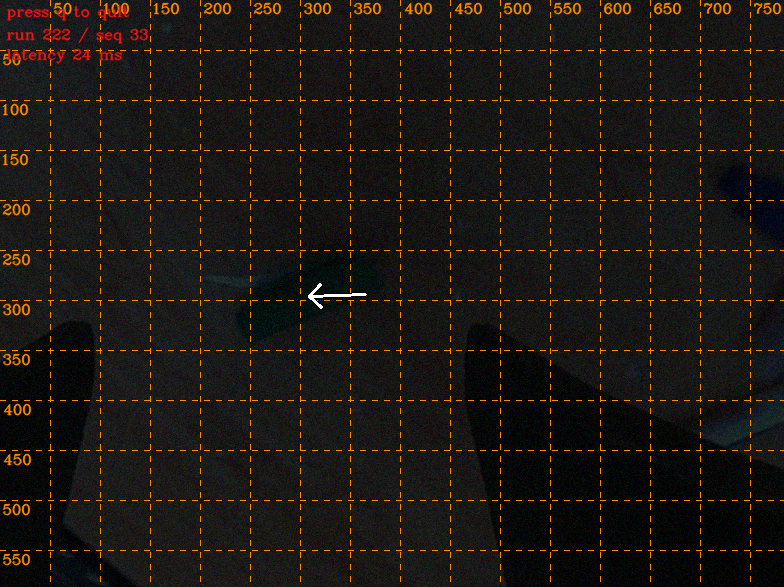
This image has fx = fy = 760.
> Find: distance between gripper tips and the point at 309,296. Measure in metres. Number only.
0.062
